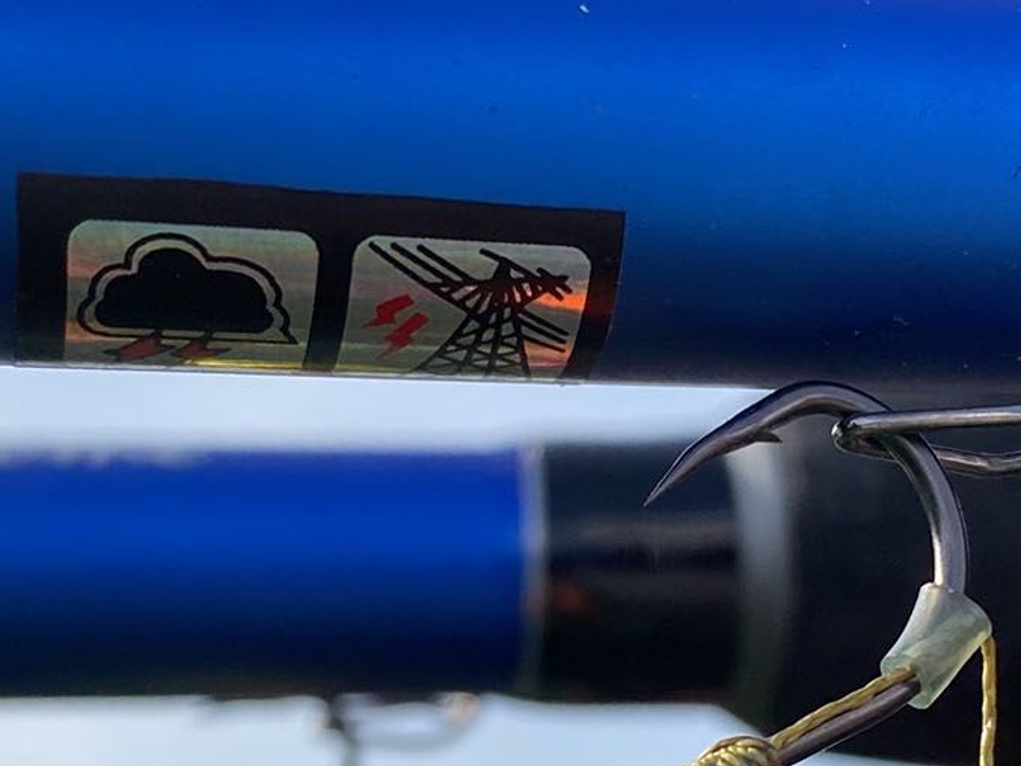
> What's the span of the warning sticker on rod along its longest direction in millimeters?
About 24 mm
